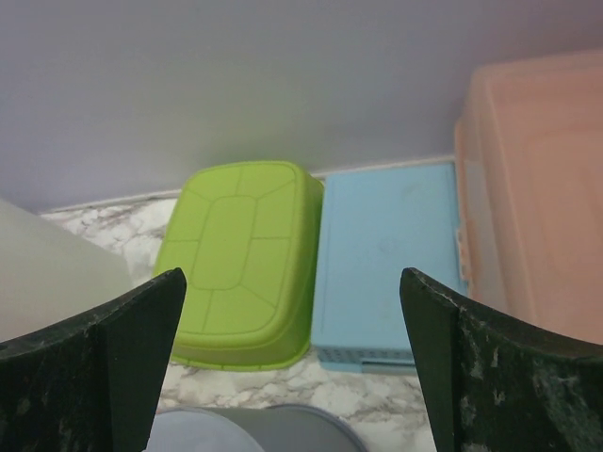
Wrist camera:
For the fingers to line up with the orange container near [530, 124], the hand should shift 24.2 cm right.
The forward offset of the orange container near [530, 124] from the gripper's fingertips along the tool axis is 24.4 cm.
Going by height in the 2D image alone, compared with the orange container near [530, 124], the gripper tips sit lower.
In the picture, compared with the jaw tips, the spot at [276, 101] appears higher.
